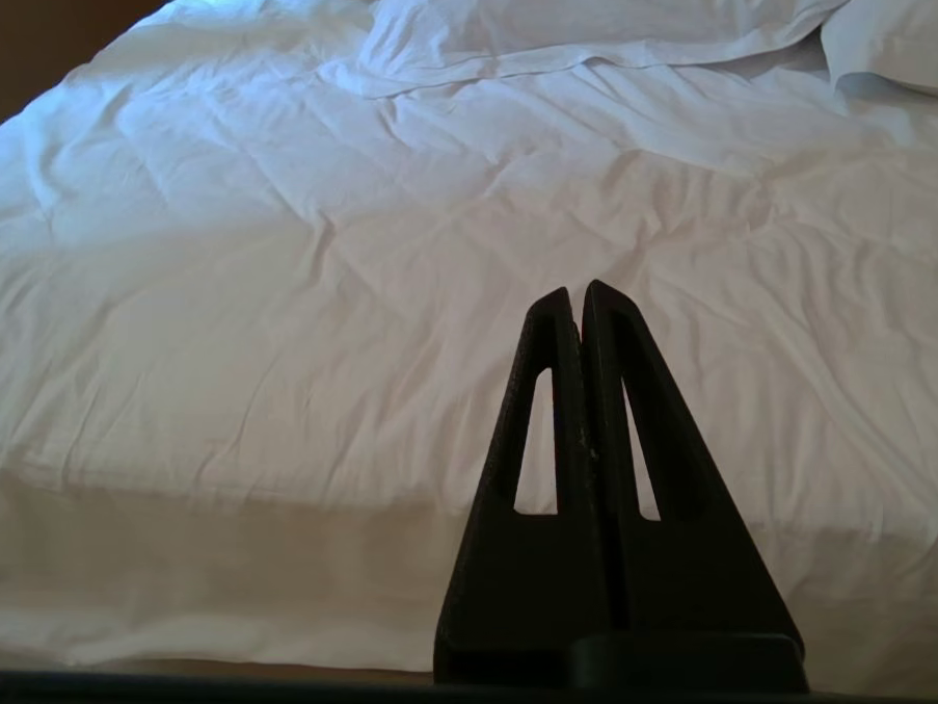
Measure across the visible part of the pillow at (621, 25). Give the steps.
Actual size ~ 62.2 cm
Endpoints: (374, 25), (818, 25)
Size in the image = 818 - 374 = 444 px
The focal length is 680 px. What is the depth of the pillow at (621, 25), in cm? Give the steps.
Depth = focal length * actual size / size in the image = 680 * 62.2 / 444 = 95.3 cm
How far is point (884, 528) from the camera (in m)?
0.464
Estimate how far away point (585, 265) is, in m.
0.634
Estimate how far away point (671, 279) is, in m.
0.620
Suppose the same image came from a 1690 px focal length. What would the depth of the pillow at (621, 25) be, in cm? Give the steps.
Depth = focal length * actual size / size in the image = 1690 * 62.2 / 444 = 236.8 cm
